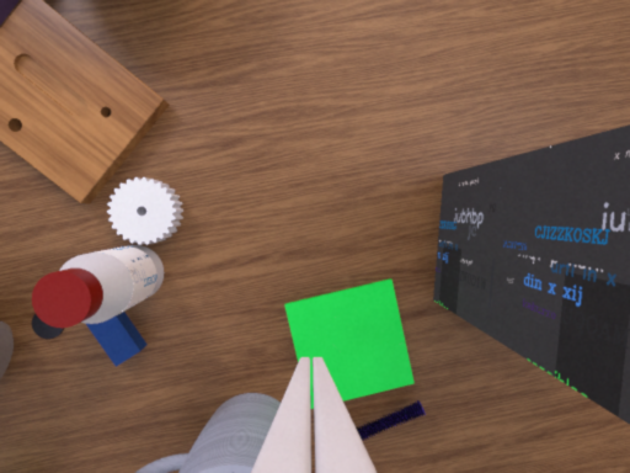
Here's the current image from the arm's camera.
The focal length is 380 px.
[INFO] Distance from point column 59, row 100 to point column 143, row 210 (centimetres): 10 centimetres
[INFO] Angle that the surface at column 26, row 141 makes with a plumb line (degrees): 90°
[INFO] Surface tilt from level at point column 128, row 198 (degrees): 0°
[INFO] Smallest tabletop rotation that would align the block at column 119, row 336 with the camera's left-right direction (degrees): 58°
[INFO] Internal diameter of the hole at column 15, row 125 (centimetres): 1 centimetre
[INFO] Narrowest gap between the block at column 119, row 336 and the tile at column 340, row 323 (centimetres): 11 centimetres
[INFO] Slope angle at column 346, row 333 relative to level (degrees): 0°
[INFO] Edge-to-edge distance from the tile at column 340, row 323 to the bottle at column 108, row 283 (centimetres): 10 centimetres
